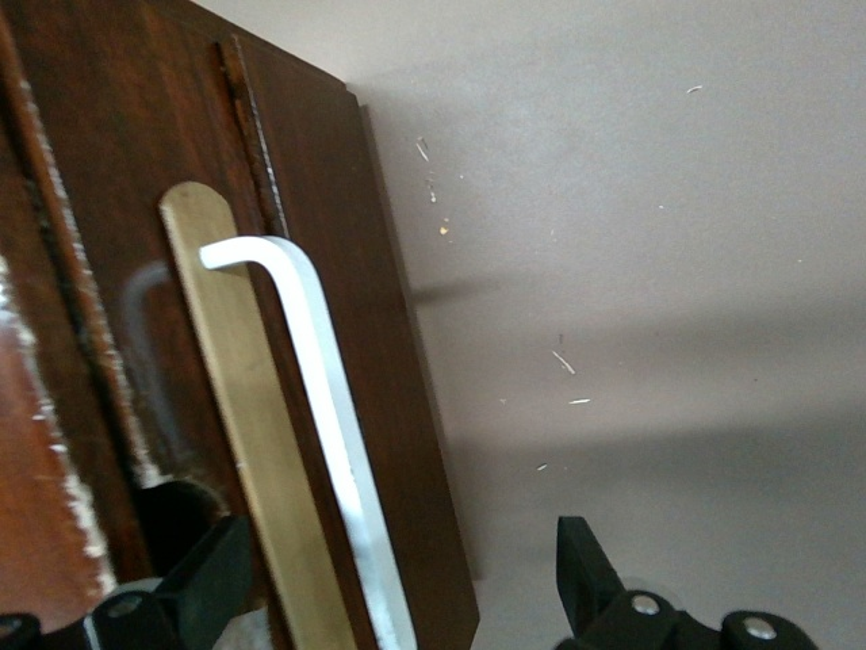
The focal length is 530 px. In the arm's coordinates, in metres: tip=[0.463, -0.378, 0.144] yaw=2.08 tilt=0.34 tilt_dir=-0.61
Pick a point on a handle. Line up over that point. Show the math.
Handle: at (393, 596)
Going straight down, the gripper lands at: (498, 380)
Gap right in the image ≈ -0.005 m
Gap up in the image ≈ -0.027 m
Image right, in the arm's axes = (cos(yaw), sin(yaw)) = (cos(2.08), sin(2.08)) = (-0.487, 0.873)
Image up, in the arm's axes = (-sin(yaw), cos(yaw)) = (-0.873, -0.487)
Move = gap right * image right + gap up * image up = -0.005 * (-0.487, 0.873) + (-0.027) * (-0.873, -0.487) = (0.026, 0.009) m
Goal = tip + move = (0.463, -0.378) + (0.026, 0.009) = (0.489, -0.369) m
Length of the move = sqrt(0.026^2 + 0.009^2) = 0.028 m
Lined up before the move (within 0.02 m)? 0.028 >= 0.02, so no
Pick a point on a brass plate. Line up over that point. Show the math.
Brass plate: at (244, 432)
Going straight down, the gripper lands at: (498, 380)
Gap right in the image ≈ -0.048 m
Gap up in the image ≈ 0.031 m (measured parallel to the ground, though from here the point appears below the landing spot)
Image right, in the arm's axes = (cos(yaw), sin(yaw)) = (cos(2.08), sin(2.08)) = (-0.487, 0.873)
Image up, in the arm's axes = (-sin(yaw), cos(yaw)) = (-0.873, -0.487)
Move = gap right * image right + gap up * image up = -0.048 * (-0.487, 0.873) + 0.031 * (-0.873, -0.487) = (-0.004, -0.057) m
Goal = tip + move = (0.463, -0.378) + (-0.004, -0.057) = (0.459, -0.435) m
Length of the move = sqrt((-0.004)^2 + (-0.057)^2) = 0.057 m
Lined up before the move (within 0.02 m)? 0.057 >= 0.02, so no
